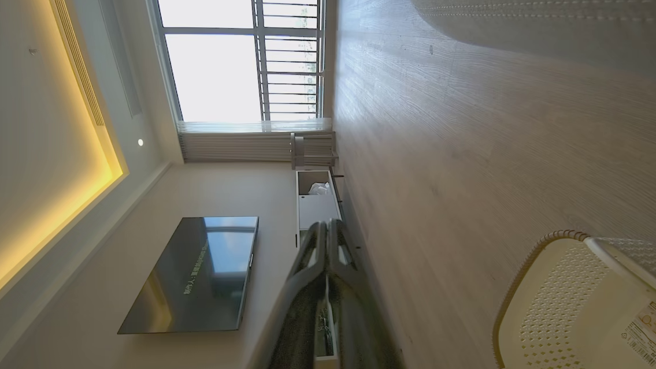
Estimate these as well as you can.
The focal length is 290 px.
Is it more than 60 centimetres from the camera to the spot at [637, 160]? Reply YES or NO. Answer: NO.
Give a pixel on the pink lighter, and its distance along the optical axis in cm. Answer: No pink lighter in view, so I can't say.
From this vantage point, how far off is the spot at [91, 201]? Reply in plain English. Answer: That's 254 centimetres.
Does the photo show a wall television? Reply YES or NO. Answer: YES.
